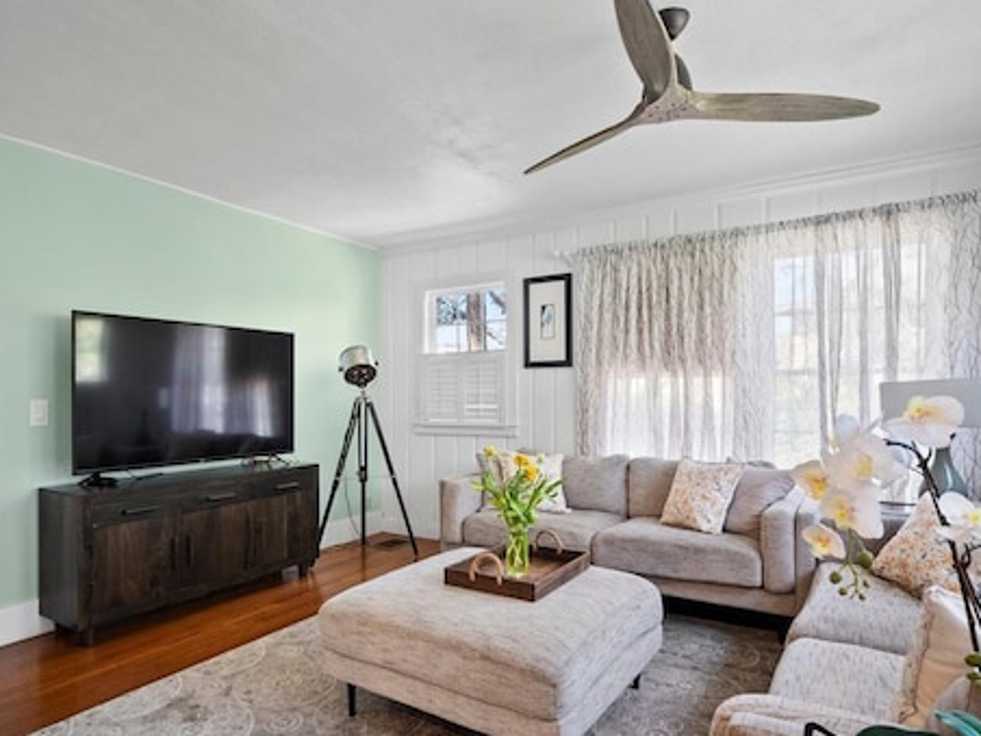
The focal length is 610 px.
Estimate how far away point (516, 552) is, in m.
2.57
